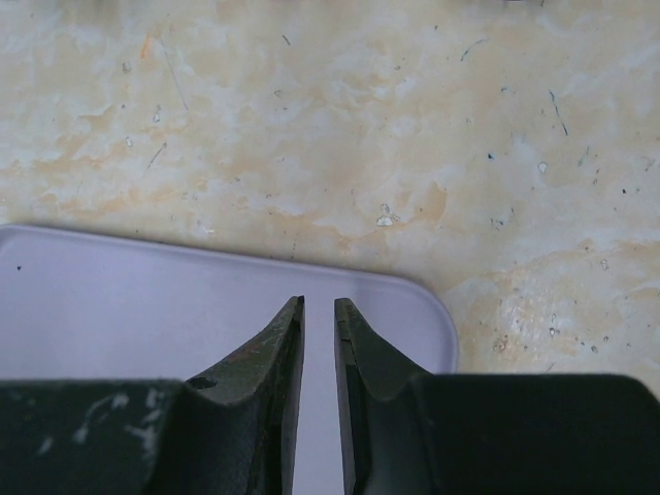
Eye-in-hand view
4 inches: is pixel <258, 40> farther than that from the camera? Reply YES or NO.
YES.
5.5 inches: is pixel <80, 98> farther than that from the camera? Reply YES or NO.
YES.
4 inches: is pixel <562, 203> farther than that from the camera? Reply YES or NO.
YES.
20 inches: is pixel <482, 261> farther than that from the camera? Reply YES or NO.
NO.
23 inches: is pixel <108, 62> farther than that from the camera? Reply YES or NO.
NO.
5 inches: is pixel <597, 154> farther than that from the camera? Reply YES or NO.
YES.
